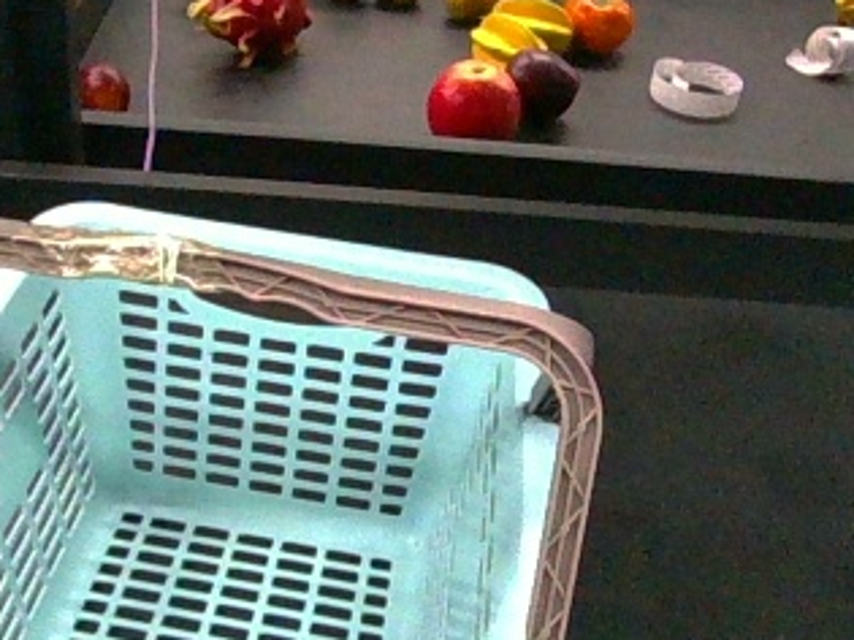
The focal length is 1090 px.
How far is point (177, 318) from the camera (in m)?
0.625
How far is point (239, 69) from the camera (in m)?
1.269
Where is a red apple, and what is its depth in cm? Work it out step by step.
Pixel: (470, 104)
Edges: (430, 96), (519, 102)
Size in pixels = sqrt((519 - 430)^2 + (102 - 96)^2) = 89 px
Actual size: about 9.1 cm
Depth = focal length * actual size / size in pixels = 1090 * 9.1 / 89 = 111.4 cm
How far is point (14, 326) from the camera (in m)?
0.558
